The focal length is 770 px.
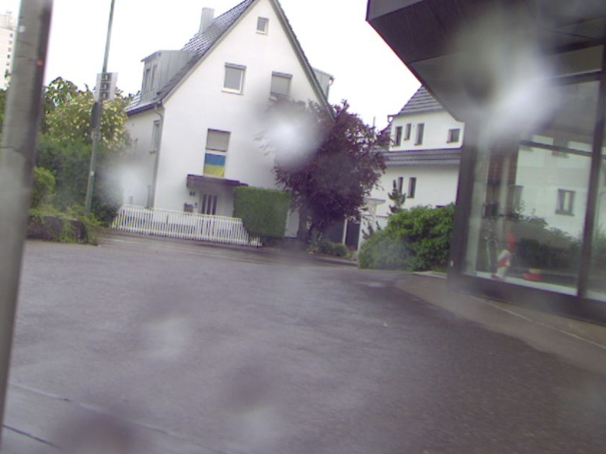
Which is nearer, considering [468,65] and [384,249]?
[468,65]

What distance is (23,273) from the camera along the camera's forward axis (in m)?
3.28

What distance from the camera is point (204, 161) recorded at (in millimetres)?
33604

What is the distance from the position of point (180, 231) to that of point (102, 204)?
3424 mm

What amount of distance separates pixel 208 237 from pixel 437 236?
16839 millimetres

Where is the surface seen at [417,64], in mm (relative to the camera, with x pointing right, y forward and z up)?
(1518, 10663, 2136)

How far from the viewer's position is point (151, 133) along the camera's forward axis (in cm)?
3474

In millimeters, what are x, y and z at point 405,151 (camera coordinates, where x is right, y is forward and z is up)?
(5712, 44979, 4197)

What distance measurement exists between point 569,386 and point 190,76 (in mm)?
28373

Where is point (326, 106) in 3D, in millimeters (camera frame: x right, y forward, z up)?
(982, 35951, 5413)

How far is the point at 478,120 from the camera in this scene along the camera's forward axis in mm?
10483

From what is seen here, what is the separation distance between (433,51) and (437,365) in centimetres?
460

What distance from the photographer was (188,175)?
33.3 metres

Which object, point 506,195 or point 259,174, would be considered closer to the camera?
point 506,195

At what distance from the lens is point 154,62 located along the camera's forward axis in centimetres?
3596

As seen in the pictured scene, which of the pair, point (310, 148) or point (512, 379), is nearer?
point (512, 379)

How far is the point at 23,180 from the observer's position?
10.5 ft

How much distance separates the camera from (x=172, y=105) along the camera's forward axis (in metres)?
32.8

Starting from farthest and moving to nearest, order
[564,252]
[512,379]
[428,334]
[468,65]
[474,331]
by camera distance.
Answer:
[564,252] > [468,65] > [474,331] > [428,334] > [512,379]

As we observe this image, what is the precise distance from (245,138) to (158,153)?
4.05 meters

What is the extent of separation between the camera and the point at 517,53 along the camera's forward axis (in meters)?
9.54

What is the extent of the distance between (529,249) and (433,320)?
7127 millimetres

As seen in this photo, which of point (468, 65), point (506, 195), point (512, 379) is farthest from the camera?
point (506, 195)
